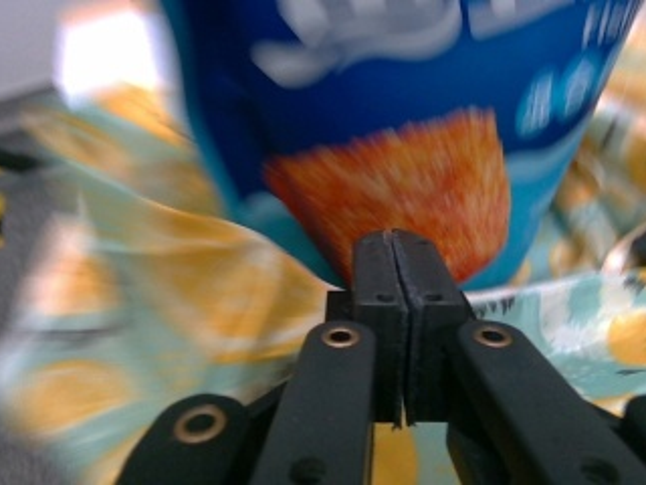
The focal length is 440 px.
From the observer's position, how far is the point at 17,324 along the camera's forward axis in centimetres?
96.9

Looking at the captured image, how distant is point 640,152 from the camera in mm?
189

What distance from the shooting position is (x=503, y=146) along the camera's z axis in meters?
0.132

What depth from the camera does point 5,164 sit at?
1186mm

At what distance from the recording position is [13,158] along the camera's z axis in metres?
1.189

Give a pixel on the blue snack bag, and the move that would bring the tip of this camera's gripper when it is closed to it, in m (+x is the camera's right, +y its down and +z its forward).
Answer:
(390, 112), offset (0.003, -0.042, 0.004)

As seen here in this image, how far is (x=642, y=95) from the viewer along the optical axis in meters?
0.186

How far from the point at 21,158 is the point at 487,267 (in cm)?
136.6

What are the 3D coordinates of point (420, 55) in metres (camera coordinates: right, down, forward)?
(0.024, -0.046, 0.107)

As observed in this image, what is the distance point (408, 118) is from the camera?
118 millimetres

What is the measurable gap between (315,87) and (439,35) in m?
0.033

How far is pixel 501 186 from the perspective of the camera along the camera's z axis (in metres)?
0.143

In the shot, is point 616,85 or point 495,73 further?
point 616,85

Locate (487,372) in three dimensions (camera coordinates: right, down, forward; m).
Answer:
(0.023, 0.018, 0.060)

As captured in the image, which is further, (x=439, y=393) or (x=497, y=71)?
(x=497, y=71)

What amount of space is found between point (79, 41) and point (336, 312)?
40.9 cm

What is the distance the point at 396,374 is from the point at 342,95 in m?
0.071

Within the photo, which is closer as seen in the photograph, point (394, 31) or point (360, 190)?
point (394, 31)
